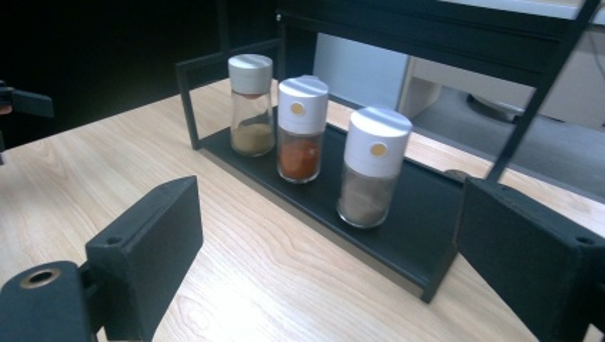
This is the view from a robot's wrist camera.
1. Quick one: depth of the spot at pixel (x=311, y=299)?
31.8 centimeters
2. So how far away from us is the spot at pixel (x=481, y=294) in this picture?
34.1 centimeters
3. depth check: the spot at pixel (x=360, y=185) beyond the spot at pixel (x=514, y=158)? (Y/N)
N
